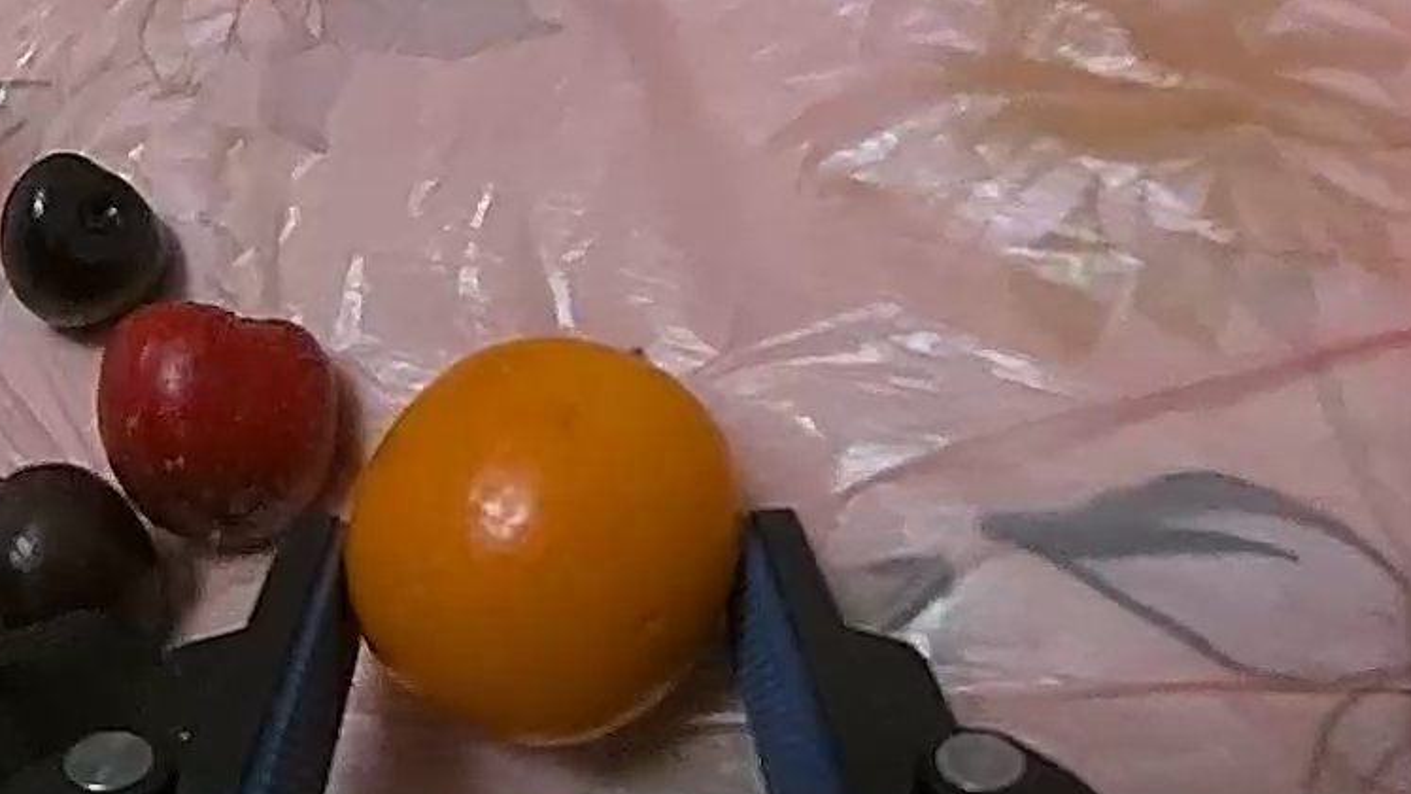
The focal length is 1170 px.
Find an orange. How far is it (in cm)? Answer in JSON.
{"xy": [548, 518], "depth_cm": 10.0}
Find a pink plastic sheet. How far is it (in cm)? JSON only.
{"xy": [1041, 14], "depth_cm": 16.6}
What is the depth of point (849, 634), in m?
0.095
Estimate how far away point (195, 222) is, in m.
0.186
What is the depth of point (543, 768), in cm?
12.0
